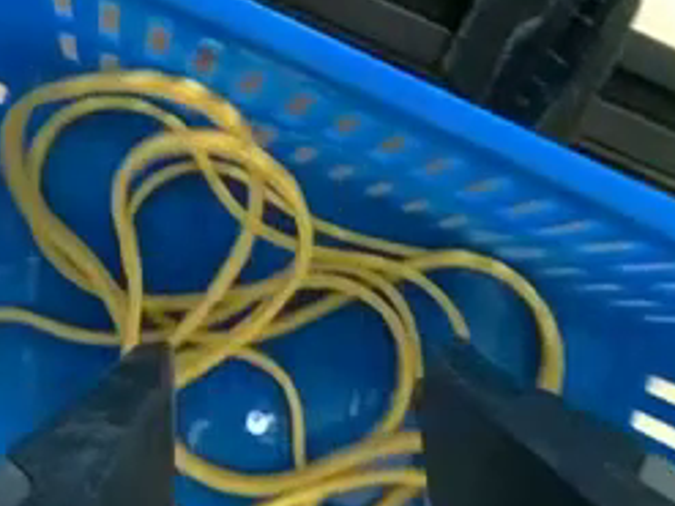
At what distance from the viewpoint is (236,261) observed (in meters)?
0.15

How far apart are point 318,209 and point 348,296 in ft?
0.05

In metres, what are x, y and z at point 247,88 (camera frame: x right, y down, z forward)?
(-0.013, -0.023, 0.124)

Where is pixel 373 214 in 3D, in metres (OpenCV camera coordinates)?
(0.006, -0.007, 0.158)

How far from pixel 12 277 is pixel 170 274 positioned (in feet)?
0.09

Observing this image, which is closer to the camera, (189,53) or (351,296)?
(189,53)

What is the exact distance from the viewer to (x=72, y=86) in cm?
14.4

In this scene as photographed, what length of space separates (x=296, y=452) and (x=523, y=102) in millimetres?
73

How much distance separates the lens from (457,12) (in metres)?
0.15

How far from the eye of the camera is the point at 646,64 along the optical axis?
5.98 inches

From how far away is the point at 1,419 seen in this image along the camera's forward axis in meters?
0.15

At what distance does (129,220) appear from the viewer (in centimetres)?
15.1

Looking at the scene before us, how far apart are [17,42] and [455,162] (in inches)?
2.72

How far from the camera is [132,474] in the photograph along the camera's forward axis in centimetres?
7.1

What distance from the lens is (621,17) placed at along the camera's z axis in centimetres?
12.9

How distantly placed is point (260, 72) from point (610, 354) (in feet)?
0.31

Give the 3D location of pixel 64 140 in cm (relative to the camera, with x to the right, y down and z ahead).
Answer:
(-4.8, -2.0, 15.0)

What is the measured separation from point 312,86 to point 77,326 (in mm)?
69

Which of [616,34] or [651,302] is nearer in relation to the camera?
[616,34]

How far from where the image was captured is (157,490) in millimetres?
83

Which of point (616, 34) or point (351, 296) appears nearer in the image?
point (616, 34)
